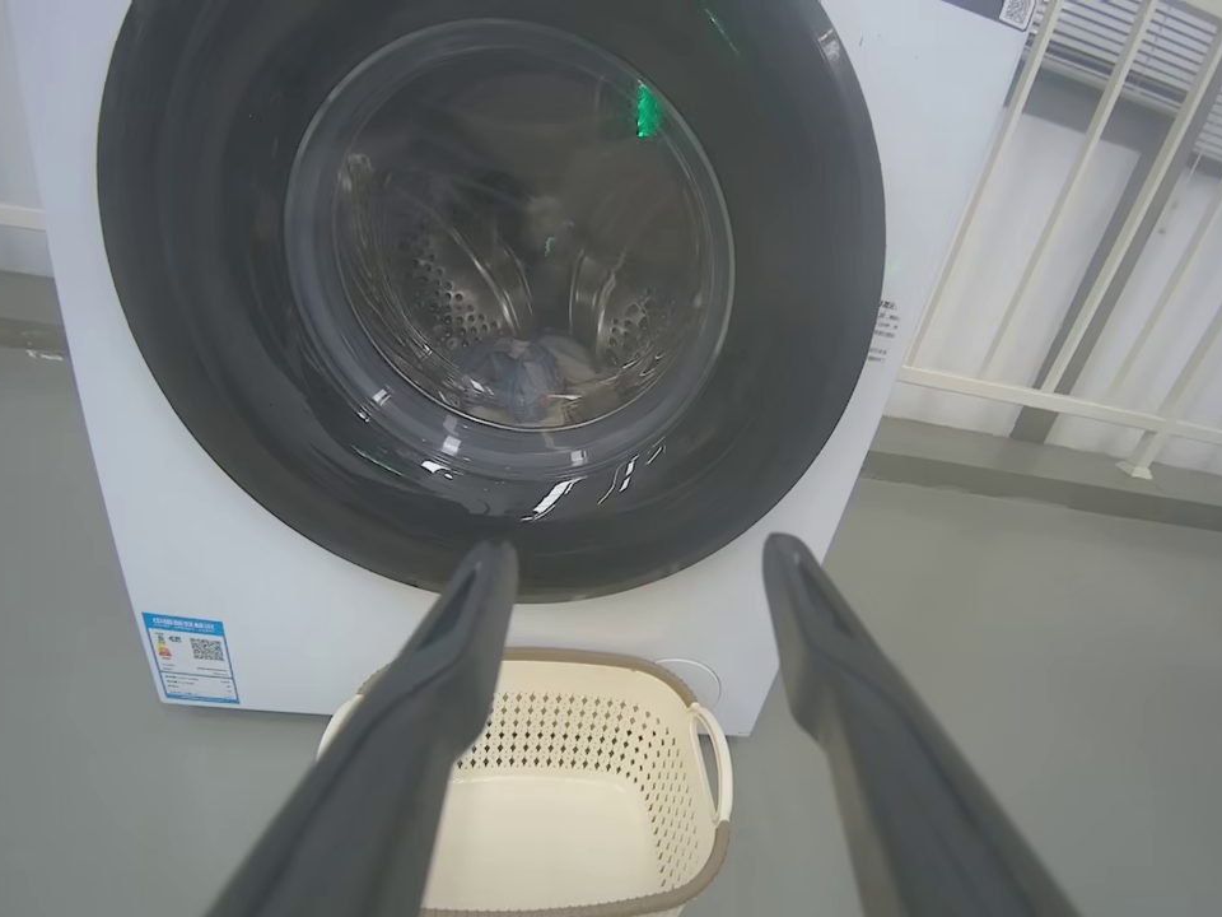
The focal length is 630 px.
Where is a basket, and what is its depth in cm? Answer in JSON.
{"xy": [586, 829], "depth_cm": 53.3}
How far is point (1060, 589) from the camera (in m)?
1.077
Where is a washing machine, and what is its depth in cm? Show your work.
Location: (500, 250)
Opposite edges: (73, 366), (898, 366)
Size in pixels = 898 − 73 = 825 px
Actual size ≈ 55.0 cm
Depth = focal length × actual size ÷ size in pixels = 630 × 55.0 ÷ 825 = 42.0 cm
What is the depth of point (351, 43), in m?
0.318
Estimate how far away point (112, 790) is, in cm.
47.4
